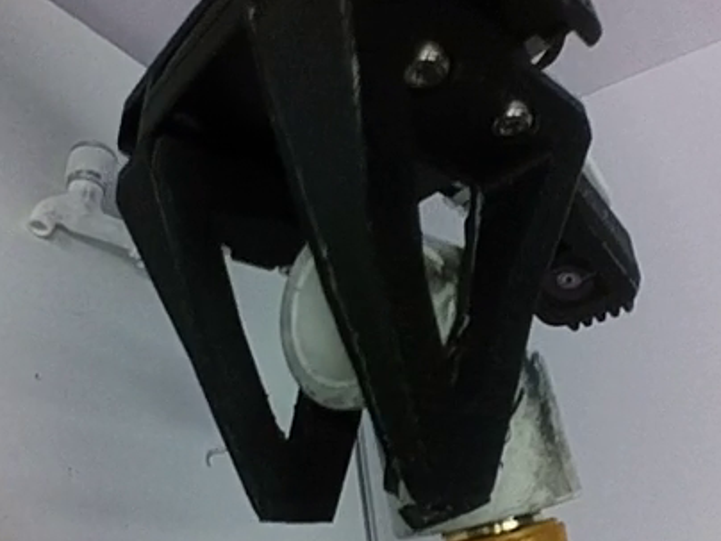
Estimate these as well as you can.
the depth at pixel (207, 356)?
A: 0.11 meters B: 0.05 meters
A
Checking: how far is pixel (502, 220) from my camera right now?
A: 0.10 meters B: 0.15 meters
A
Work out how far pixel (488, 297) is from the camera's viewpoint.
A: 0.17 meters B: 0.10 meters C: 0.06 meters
B
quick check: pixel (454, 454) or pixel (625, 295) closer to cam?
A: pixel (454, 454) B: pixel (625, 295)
A
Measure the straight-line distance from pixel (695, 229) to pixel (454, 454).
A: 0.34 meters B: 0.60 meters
B
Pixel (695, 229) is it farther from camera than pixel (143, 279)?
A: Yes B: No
A
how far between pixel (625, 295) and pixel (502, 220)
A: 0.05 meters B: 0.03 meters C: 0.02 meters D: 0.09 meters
D
